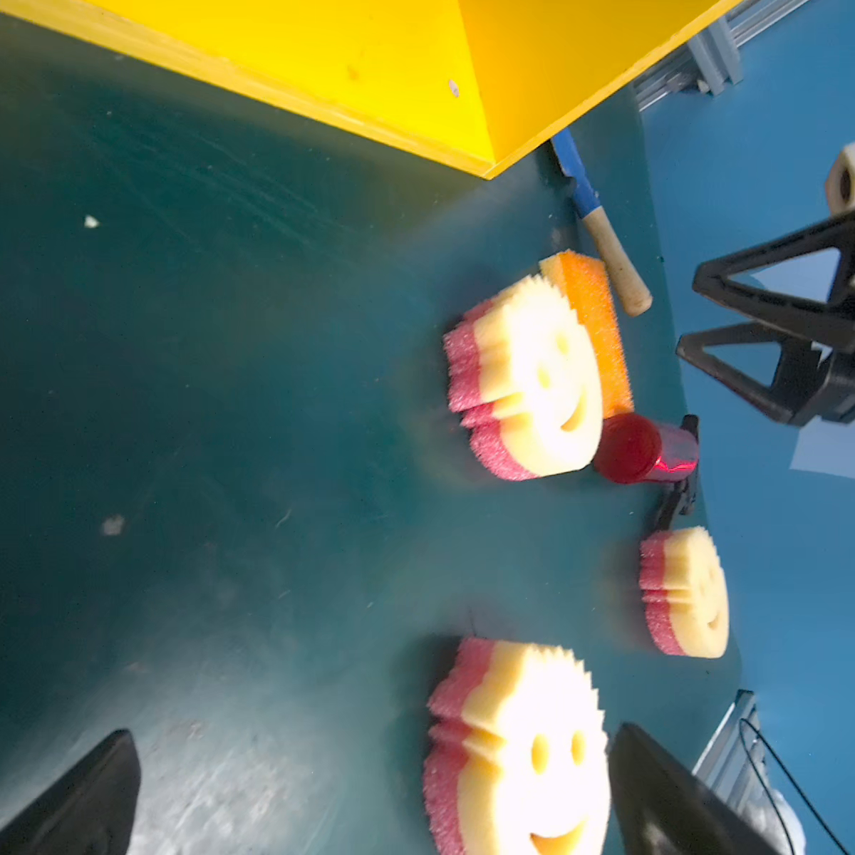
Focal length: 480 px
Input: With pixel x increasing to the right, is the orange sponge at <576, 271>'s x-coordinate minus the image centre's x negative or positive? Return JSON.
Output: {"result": "positive"}
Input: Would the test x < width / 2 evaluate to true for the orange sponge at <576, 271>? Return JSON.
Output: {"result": "no"}
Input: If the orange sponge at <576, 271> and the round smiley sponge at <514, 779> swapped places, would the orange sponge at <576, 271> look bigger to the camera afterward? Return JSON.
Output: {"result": "yes"}
